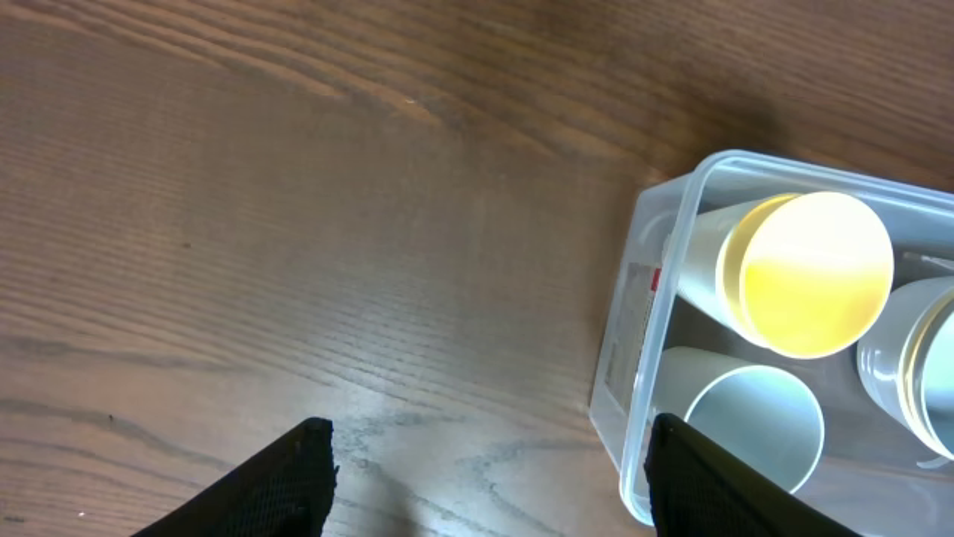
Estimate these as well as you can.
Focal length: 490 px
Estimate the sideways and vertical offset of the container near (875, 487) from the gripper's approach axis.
It's 11.5 inches right and 9.0 inches down in the gripper's frame.
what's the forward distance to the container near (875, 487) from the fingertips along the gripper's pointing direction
7.0 inches.
